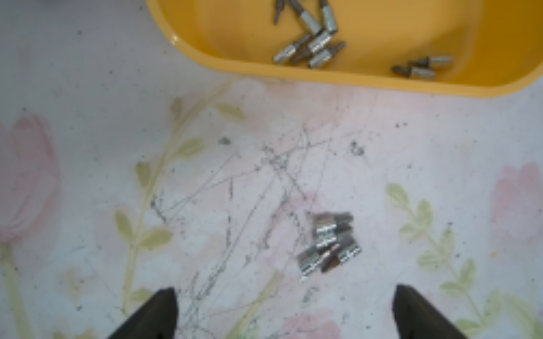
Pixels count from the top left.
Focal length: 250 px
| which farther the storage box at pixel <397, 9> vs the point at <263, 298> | The point at <263, 298> |
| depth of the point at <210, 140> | 21.1 cm |
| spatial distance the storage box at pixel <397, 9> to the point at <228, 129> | 16.2 cm |
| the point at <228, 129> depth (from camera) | 21.0 cm |
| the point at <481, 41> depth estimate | 18.5 cm |
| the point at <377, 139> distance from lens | 20.8 cm |
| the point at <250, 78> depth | 20.4 cm |
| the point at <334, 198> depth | 21.6 cm |
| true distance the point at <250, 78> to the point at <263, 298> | 17.8 cm |
